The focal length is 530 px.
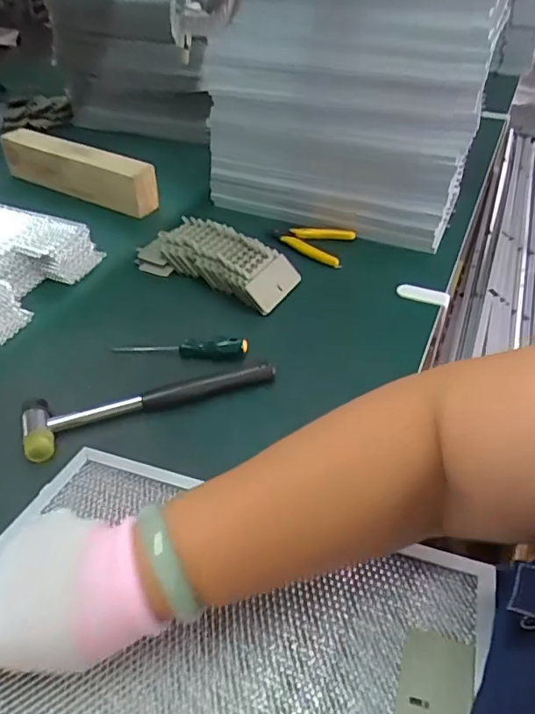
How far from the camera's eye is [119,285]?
2.160ft

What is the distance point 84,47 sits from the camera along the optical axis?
103.6cm

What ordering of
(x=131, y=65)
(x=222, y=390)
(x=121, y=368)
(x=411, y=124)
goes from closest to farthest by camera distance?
(x=222, y=390) < (x=121, y=368) < (x=411, y=124) < (x=131, y=65)

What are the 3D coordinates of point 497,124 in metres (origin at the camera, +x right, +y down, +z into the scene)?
(0.476, -0.482, 1.106)

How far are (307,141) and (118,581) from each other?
1.856 feet

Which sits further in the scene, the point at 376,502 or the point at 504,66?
the point at 504,66

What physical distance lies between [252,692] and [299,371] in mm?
313

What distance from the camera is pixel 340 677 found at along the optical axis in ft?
1.051

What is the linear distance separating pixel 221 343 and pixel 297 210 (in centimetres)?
29.7

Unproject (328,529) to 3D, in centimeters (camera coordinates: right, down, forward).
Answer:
(3.4, 9.7, 30.0)

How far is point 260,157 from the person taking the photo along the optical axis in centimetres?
73.0

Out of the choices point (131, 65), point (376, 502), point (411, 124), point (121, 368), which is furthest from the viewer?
point (131, 65)

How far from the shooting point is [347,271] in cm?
69.4

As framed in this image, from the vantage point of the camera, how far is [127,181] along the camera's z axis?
0.761 m

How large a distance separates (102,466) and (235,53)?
546 millimetres

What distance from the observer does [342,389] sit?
0.587 m

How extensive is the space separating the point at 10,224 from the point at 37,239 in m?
0.052

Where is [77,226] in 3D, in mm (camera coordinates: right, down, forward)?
(-241, -166, 679)

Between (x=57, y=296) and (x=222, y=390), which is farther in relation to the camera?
(x=57, y=296)

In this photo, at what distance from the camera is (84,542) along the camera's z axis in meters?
0.316

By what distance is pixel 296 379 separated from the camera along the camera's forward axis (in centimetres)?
55.1

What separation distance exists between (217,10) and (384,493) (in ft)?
1.141
